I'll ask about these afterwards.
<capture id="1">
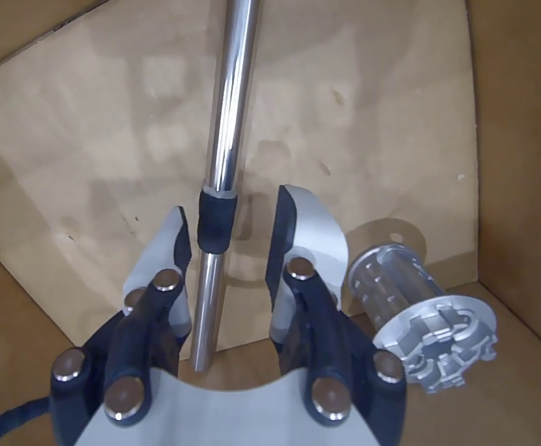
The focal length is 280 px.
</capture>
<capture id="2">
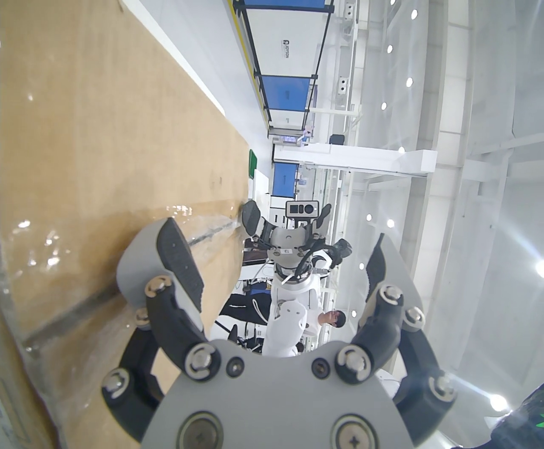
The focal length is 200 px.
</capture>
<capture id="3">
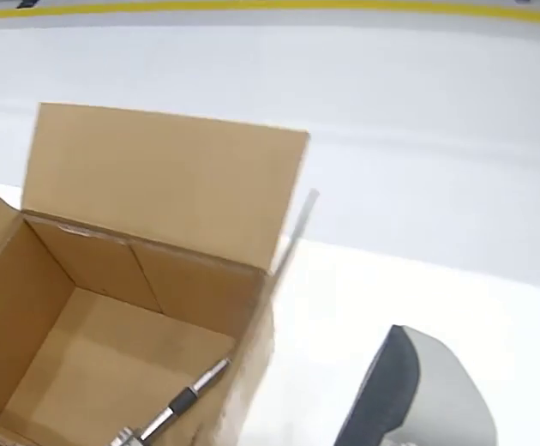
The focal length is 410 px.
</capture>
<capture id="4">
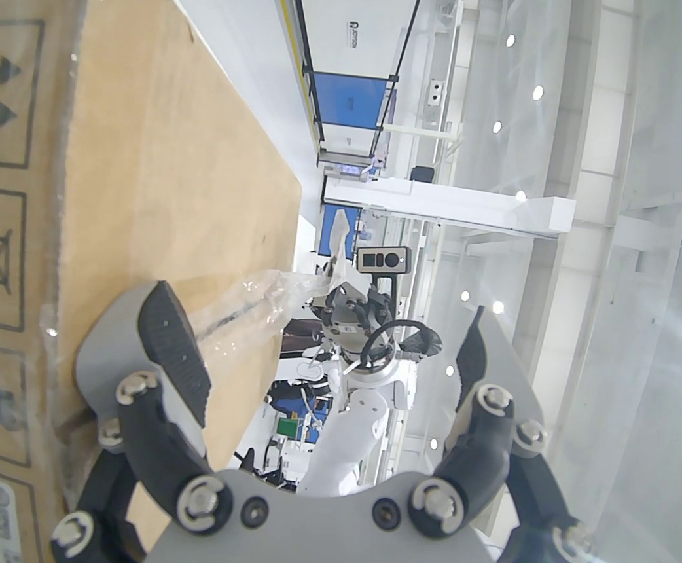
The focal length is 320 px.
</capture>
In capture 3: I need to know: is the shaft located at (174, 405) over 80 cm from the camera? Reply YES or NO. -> NO
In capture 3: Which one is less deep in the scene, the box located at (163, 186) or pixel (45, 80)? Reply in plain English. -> The box located at (163, 186) is closer to the camera.
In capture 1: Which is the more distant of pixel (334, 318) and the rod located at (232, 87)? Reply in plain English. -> I think the rod located at (232, 87).
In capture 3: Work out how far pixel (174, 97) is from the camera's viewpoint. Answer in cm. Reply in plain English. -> Roughly 191.1 cm from the viewpoint.
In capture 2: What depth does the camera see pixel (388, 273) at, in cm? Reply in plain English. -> Looks like 9.1 cm.
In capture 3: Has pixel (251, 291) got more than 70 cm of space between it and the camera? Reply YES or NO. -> NO
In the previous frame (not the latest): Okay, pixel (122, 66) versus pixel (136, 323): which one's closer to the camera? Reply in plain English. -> pixel (136, 323)
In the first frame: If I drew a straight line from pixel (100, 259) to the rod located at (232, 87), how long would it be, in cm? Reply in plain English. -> Around 12.8 cm.
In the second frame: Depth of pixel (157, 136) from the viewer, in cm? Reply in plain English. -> About 10.8 cm.
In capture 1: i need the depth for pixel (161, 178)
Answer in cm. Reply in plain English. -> Estimated at 14.2 cm.
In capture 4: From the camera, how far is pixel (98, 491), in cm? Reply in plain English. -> Its depth is about 6.8 cm.
